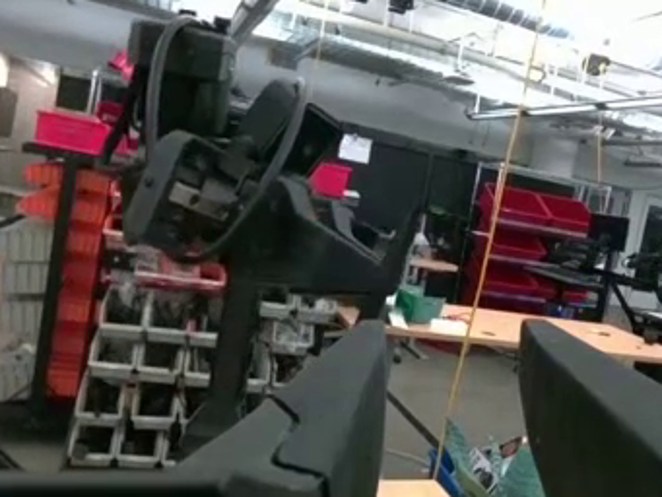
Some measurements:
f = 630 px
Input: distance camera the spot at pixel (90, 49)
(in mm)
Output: 5157 mm
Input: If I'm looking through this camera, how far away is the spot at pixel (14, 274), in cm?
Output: 261.6 cm
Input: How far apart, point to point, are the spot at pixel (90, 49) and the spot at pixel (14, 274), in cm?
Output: 312.2 cm
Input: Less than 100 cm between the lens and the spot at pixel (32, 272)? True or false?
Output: false
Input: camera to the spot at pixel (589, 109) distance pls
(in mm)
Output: 5298 mm
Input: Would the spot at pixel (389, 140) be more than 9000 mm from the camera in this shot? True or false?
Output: false
